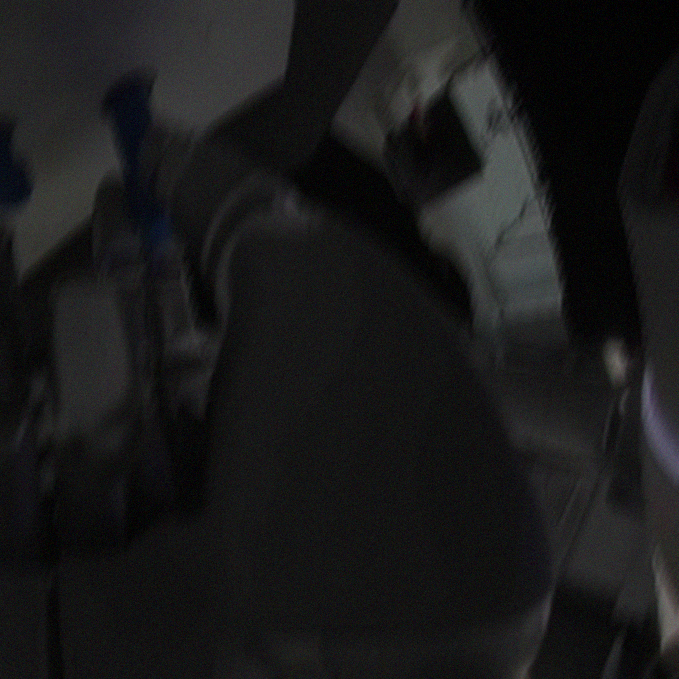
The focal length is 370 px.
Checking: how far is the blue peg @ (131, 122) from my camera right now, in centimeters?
Depth: 10.2 centimeters.

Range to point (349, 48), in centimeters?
I'd estimate 25.2 centimeters.

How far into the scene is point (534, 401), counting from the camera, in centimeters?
About 50.4 centimeters.

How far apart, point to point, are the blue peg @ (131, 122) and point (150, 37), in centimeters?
Roughly 2.5 centimeters.

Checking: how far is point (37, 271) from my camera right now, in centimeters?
Around 20.5 centimeters.

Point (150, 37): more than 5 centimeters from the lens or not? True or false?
True.

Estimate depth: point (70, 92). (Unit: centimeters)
It's roughly 8.6 centimeters from the lens.

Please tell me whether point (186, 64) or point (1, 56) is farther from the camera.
It would be point (186, 64).

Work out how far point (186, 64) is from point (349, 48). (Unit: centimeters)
About 17.0 centimeters apart.

